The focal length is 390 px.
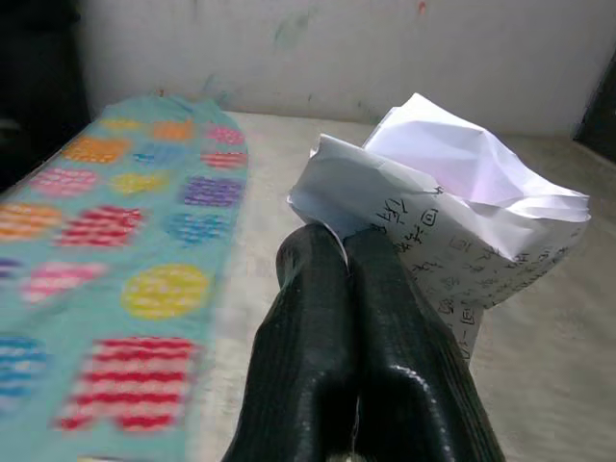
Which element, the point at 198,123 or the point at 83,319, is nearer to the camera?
the point at 83,319

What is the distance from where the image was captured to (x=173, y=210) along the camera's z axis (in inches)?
30.50

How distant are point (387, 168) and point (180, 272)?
0.588 meters

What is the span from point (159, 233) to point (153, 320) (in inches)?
8.31

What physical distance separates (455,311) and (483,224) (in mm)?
30

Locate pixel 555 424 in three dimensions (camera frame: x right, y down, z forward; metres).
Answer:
(0.302, 0.238, 0.476)

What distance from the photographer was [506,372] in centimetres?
53.4

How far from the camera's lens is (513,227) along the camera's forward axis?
9.2 cm

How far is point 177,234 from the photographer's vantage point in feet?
2.334

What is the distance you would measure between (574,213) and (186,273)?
597 millimetres

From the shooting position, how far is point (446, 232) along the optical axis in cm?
9.3

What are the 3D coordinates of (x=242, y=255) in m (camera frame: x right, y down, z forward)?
(-0.114, 0.047, 0.687)

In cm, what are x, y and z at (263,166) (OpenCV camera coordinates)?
(-11.0, -15.4, 98.4)

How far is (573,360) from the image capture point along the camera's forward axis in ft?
1.858

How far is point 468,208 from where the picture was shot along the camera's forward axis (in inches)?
3.60

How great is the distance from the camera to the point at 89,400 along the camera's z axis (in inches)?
17.32

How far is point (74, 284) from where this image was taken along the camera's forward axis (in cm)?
58.2

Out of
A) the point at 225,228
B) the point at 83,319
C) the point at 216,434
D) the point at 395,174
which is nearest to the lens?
the point at 395,174

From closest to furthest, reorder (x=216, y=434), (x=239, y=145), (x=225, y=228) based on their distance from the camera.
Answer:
1. (x=216, y=434)
2. (x=225, y=228)
3. (x=239, y=145)

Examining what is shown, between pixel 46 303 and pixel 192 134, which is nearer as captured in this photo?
pixel 46 303

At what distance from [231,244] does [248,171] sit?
29.8 cm

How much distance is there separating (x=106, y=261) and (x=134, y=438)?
311 millimetres

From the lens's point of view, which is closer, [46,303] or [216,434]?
[216,434]
